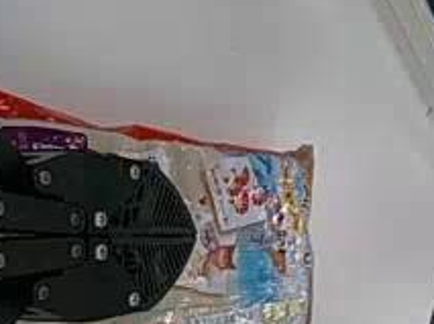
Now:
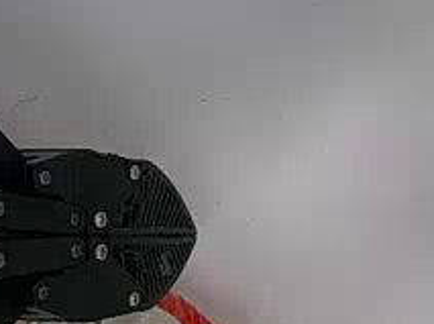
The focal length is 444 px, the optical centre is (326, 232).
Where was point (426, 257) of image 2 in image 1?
[385, 257]
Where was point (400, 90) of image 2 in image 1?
[326, 111]
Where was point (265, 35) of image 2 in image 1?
[199, 83]
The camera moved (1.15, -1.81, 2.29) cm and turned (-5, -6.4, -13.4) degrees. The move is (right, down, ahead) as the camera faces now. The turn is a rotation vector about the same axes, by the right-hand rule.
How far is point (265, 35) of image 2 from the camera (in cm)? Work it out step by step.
In image 1: (199, 83)
Lens distortion: small
Without the rotation = (199, 83) rotated by (5, 6.4, 13.4) degrees = (290, 22)
Shift in x = 290 − 265 = 25 px
Pixels from centre = 290 − 326 = -36 px
Depth = (focal length × move right − pixels from centre × move ahead) / shift = (444 × 1.15 − (-36) × 2.29) / 25 = (510.6 − (-82.44)) / 25 = 593.04 / 25 = 23.7 cm
